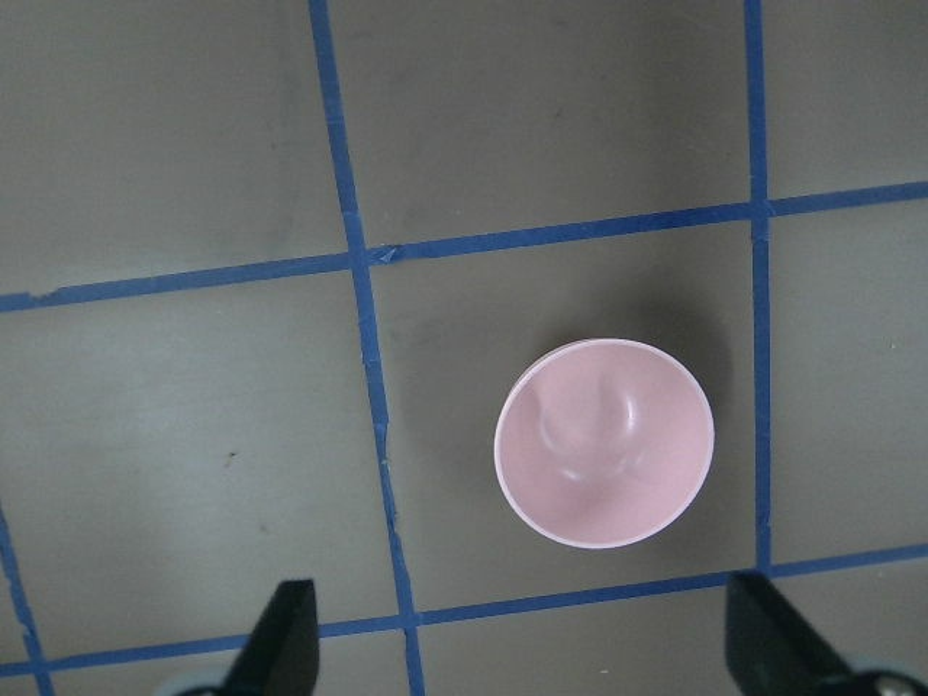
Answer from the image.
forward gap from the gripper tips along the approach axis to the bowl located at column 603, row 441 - 25.5 centimetres
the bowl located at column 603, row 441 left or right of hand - right
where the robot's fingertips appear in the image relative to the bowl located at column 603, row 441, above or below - below
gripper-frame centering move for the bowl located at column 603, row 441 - right 7.0 centimetres, down 2.5 centimetres
